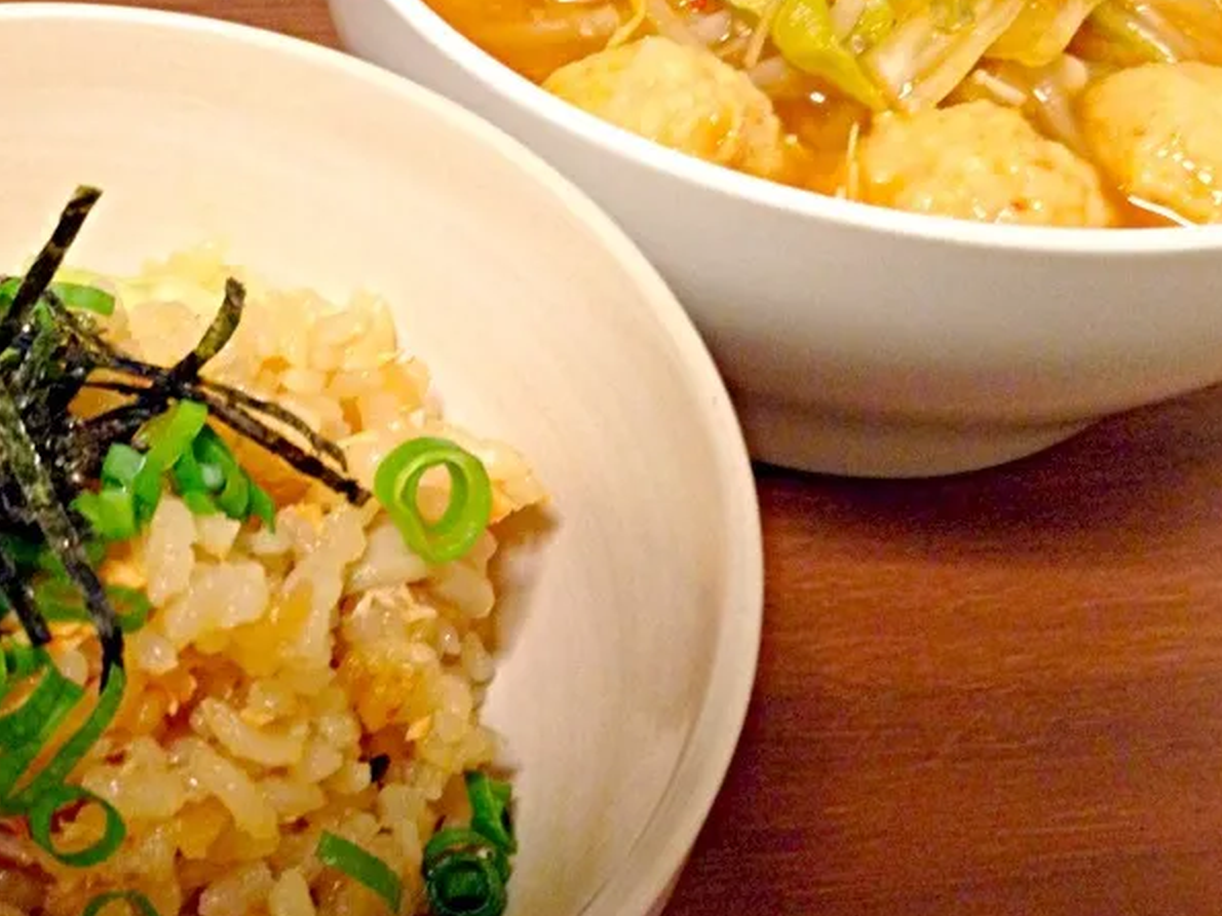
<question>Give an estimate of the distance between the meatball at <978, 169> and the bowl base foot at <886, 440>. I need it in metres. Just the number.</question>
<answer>0.034</answer>
